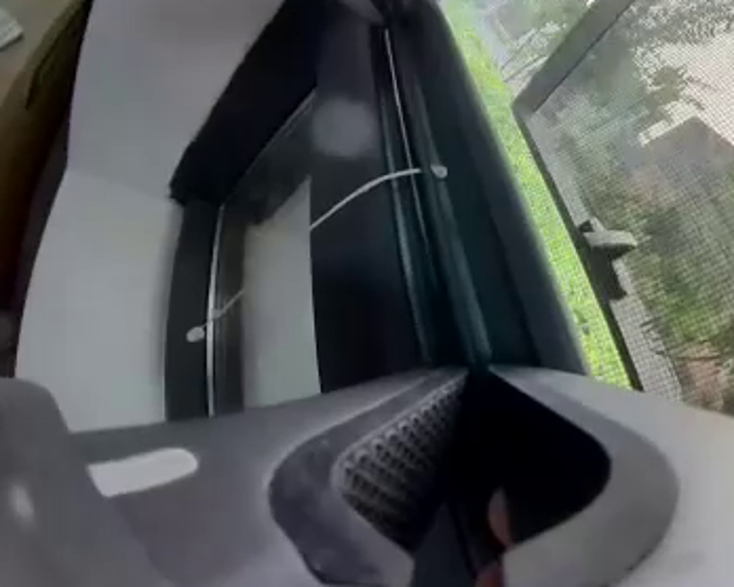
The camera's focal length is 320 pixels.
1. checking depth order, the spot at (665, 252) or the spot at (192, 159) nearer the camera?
The spot at (665, 252)
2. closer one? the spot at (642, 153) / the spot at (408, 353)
The spot at (408, 353)
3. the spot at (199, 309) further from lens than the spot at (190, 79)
Yes
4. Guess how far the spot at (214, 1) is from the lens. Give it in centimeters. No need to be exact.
Approximately 33 centimetres
